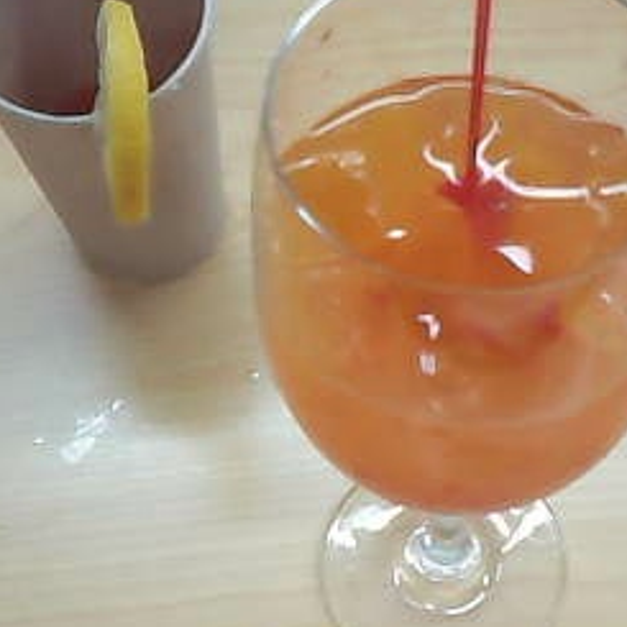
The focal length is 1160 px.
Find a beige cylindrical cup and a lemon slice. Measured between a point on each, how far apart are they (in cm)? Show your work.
Beige cylindrical cup: at (24, 3), depth: about 34.1 cm
Lemon slice: at (126, 98), depth: about 27.5 cm
Gap in the image plane: about 6.7 cm
Depth gap = 34.1 - 27.5 = 6.6 cm
Straight-line distance = sqrt(gap in the image plane^2 + depth gap^2) = sqrt(6.7^2 + 6.6^2) = 9.4 cm
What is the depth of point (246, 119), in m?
0.42
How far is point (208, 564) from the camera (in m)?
0.35
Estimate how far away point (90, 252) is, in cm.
38.0
